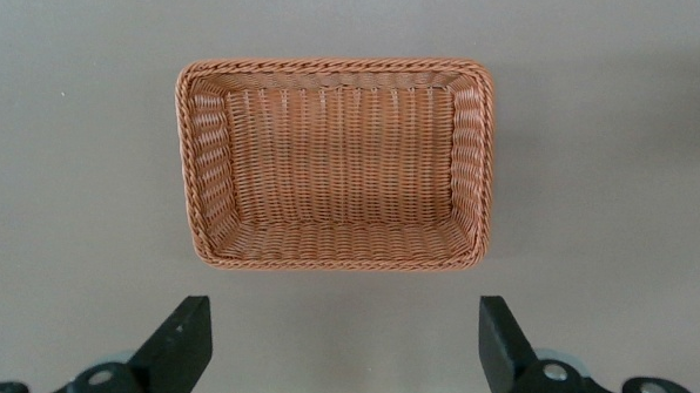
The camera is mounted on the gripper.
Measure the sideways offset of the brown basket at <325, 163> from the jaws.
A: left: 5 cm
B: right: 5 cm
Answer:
A
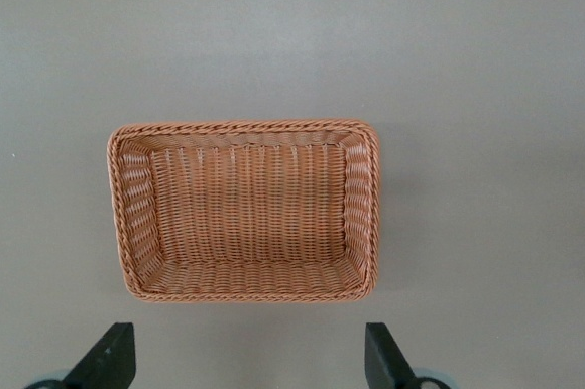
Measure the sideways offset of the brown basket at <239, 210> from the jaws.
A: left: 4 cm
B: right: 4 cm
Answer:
A
